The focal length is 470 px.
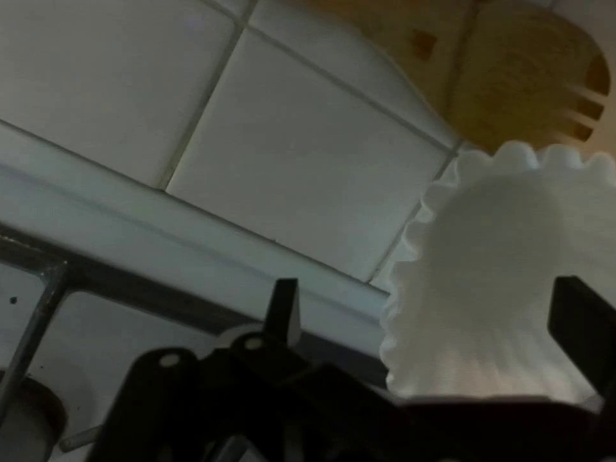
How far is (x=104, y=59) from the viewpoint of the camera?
0.193 meters

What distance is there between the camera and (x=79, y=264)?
0.743ft

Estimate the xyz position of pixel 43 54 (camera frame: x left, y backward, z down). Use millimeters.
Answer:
(101, -189, -68)

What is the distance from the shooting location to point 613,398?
83 mm

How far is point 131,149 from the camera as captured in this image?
8.21 inches

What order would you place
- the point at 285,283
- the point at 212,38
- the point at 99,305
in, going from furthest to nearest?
the point at 99,305, the point at 212,38, the point at 285,283

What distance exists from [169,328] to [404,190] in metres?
0.153

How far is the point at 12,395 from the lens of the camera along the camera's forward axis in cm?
22.9

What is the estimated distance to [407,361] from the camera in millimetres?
215

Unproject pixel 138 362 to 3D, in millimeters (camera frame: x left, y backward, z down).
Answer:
(39, -111, 30)

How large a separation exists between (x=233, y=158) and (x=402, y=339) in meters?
0.112

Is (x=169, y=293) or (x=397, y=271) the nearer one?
(x=397, y=271)

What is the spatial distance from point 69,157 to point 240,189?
72 millimetres

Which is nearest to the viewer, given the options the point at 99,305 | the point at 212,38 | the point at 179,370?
the point at 179,370

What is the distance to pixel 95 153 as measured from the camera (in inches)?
8.16

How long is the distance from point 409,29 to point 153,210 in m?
0.139

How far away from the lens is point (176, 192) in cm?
22.0

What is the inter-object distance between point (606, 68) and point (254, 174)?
172 millimetres

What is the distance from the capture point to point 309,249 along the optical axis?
242 millimetres

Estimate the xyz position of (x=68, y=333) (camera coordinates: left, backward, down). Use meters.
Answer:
(0.132, -0.271, 0.057)

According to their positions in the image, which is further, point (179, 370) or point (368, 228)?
point (368, 228)

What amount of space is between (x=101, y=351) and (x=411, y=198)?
0.644 ft

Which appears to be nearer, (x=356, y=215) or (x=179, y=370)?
(x=179, y=370)
